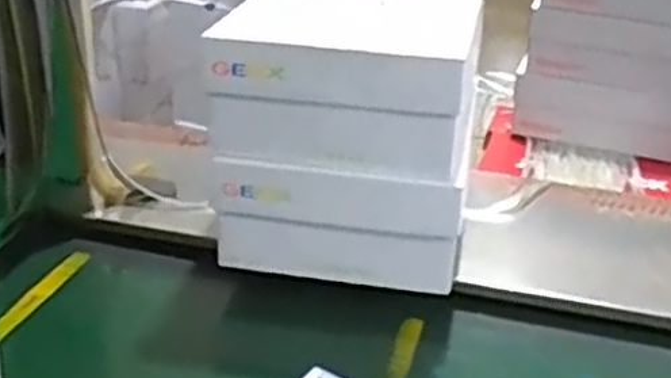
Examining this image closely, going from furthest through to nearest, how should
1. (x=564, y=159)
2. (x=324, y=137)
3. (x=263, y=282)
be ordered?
(x=564, y=159) > (x=263, y=282) > (x=324, y=137)

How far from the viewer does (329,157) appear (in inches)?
31.11

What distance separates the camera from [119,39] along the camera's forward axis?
2668 millimetres

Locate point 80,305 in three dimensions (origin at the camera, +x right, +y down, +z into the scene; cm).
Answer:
(-26.3, 12.0, 92.7)

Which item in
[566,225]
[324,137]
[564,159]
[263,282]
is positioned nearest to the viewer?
[324,137]

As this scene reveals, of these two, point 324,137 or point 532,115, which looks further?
point 532,115

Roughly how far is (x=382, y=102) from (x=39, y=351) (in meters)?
0.449

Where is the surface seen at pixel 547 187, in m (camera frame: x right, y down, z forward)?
(0.247, -0.002, 1.026)

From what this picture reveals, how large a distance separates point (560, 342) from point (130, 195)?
19.17 inches

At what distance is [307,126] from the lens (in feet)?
2.556

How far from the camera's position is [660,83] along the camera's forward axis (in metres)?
1.457

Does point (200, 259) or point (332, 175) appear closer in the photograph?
point (332, 175)

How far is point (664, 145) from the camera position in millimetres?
1490

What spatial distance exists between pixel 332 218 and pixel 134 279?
214 millimetres

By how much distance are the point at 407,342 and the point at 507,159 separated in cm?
78.8

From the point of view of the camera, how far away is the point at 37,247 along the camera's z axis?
911mm

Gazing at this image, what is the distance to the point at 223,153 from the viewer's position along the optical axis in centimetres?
80.0

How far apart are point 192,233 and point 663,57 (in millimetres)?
900

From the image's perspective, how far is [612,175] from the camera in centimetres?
142.3

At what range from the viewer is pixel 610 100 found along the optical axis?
149.1cm

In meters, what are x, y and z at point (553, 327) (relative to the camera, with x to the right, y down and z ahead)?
(0.205, 0.129, 0.825)

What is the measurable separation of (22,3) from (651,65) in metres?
1.032
